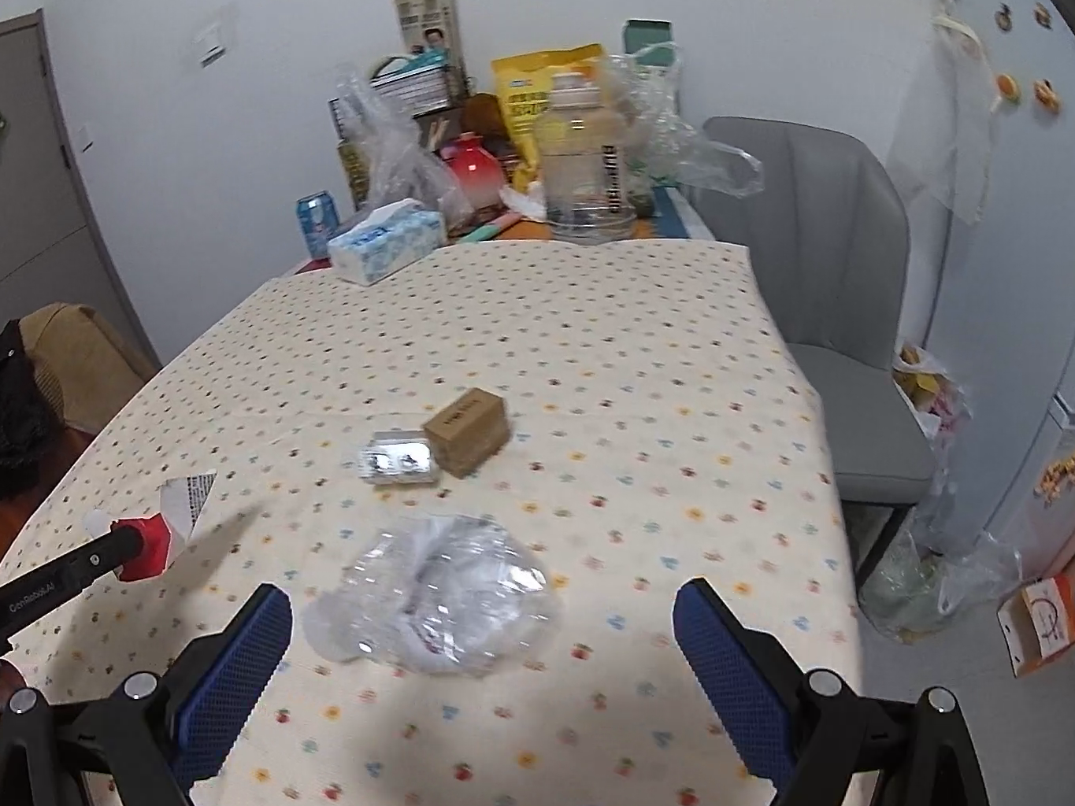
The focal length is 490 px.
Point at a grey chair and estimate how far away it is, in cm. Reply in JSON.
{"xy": [835, 285], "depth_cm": 74.5}
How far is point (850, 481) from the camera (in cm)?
58.3
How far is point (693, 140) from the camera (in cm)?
47.8
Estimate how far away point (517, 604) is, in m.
0.212
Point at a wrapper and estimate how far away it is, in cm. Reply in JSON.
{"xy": [186, 505], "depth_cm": 24.2}
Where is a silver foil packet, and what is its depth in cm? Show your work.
Position in the image: (400, 462)
Opposite edges: (358, 458), (434, 457)
Span in pixels = √((434 − 358)² + (458 − 457)²) = 76 px
True span ≈ 4.5 cm
Distance = focal length × true span / span in pixels = 490 × 4.5 / 76 = 29.0 cm
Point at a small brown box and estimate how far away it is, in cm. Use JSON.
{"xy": [467, 430], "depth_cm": 27.7}
